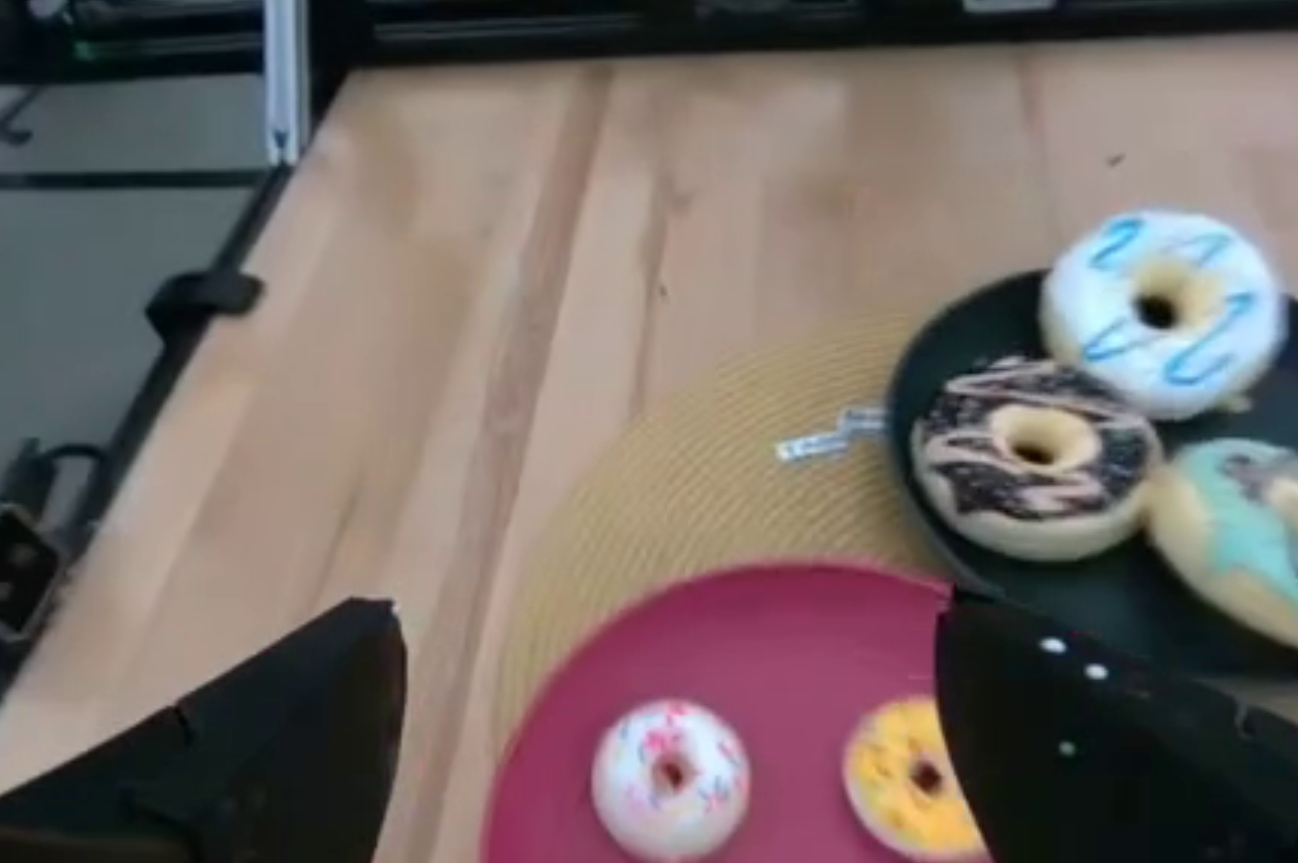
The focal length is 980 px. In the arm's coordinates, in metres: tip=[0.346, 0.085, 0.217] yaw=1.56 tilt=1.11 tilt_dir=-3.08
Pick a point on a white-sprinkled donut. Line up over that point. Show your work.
White-sprinkled donut: pixel (1163, 303)
Where the gripper would land: below the picture
Offset right in the picture: about 0.191 m
Offset up in the picture: about 0.239 m
Picture right, in the arm's axes = (cos(yaw), sin(yaw)) = (cos(1.56), sin(1.56)) = (0.011, 1.000)
Picture up, in the arm's axes = (-sin(yaw), cos(yaw)) = (-1.000, 0.011)
Move = offset right * picture right + offset up * picture up = 0.191 * (0.011, 1.000) + 0.239 * (-1.000, 0.011) = (-0.237, 0.194) m
Goal = tip + move = (0.346, 0.085) + (-0.237, 0.194) = (0.109, 0.279) m
Length of the move = sqrt((-0.237)^2 + 0.194^2) = 0.306 m
Lined up before the move (within 0.02 m)? 0.306 >= 0.02, so no
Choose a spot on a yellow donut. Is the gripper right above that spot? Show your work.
Yellow donut: pixel (904, 783)
Where the gripper would land: below the picture
Offset right in the picture: about 0.056 m
Offset up in the picture: about 0.065 m
Picture right, in the arm's axes = (cos(yaw), sin(yaw)) = (cos(1.56), sin(1.56)) = (0.011, 1.000)
Picture up, in the arm's axes = (-sin(yaw), cos(yaw)) = (-1.000, 0.011)
Move = offset right * picture right + offset up * picture up = 0.056 * (0.011, 1.000) + 0.065 * (-1.000, 0.011) = (-0.064, 0.057) m
Goal = tip + move = (0.346, 0.085) + (-0.064, 0.057) = (0.282, 0.142) m
Length of the move = sqrt((-0.064)^2 + 0.057^2) = 0.086 m
Lined up (within 0.02 m)? 0.086 >= 0.02, so no
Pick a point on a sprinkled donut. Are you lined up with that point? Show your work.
Sprinkled donut: pixel (1036, 451)
Where the gripper would land: below the picture
Offset right in the picture: about 0.129 m
Offset up in the picture: about 0.182 m
Picture right, in the arm's axes = (cos(yaw), sin(yaw)) = (cos(1.56), sin(1.56)) = (0.011, 1.000)
Picture up, in the arm's axes = (-sin(yaw), cos(yaw)) = (-1.000, 0.011)
Move = offset right * picture right + offset up * picture up = 0.129 * (0.011, 1.000) + 0.182 * (-1.000, 0.011) = (-0.181, 0.131) m
Goal = tip + move = (0.346, 0.085) + (-0.181, 0.131) = (0.165, 0.216) m
Length of the move = sqrt((-0.181)^2 + 0.131^2) = 0.223 m
Lined up (within 0.02 m)? 0.223 >= 0.02, so no
